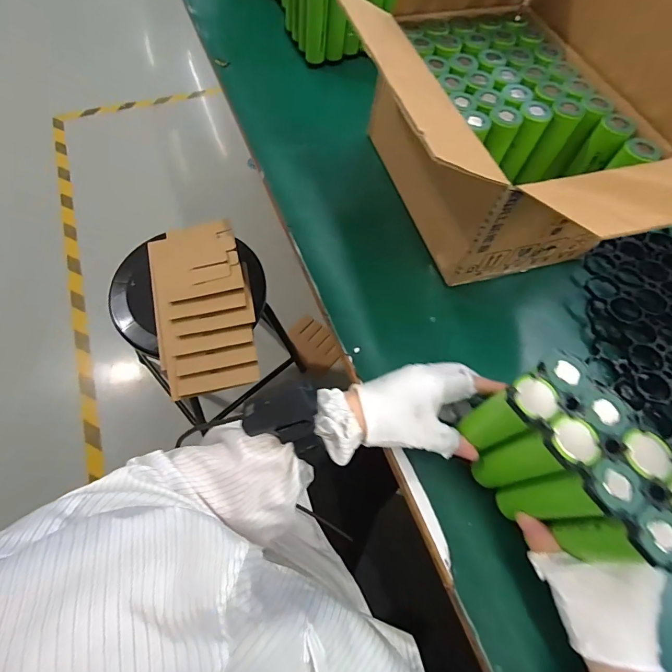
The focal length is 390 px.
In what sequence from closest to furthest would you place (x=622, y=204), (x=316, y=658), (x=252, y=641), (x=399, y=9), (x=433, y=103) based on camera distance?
(x=252, y=641), (x=316, y=658), (x=622, y=204), (x=433, y=103), (x=399, y=9)

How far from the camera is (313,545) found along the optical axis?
49.2 cm

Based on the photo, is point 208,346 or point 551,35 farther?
point 208,346

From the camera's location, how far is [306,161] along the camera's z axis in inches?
23.74

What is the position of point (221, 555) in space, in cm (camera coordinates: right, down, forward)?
(-6.9, 13.0, 23.2)

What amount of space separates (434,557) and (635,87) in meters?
0.506

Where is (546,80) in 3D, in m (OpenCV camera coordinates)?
(0.232, -0.287, 0.448)

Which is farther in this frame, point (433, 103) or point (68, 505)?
point (433, 103)

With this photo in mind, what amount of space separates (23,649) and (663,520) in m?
0.339

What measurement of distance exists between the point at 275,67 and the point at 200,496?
696mm

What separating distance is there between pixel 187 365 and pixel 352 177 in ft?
1.374

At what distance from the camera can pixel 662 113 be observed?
397 millimetres

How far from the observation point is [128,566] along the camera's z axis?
0.604ft

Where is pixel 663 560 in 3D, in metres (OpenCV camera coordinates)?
(0.190, 0.131, 0.244)

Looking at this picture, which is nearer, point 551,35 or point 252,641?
point 252,641

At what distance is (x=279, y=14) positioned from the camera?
748 mm

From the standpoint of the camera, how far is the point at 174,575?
0.635ft

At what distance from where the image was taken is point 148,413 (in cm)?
124.4

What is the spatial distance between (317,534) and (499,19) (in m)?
0.688

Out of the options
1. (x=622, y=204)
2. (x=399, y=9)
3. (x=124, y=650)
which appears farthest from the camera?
(x=399, y=9)

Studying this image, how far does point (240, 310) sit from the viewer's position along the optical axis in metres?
0.728

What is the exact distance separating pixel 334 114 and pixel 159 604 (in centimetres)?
69.8

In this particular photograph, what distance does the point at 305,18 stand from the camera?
63.3 centimetres
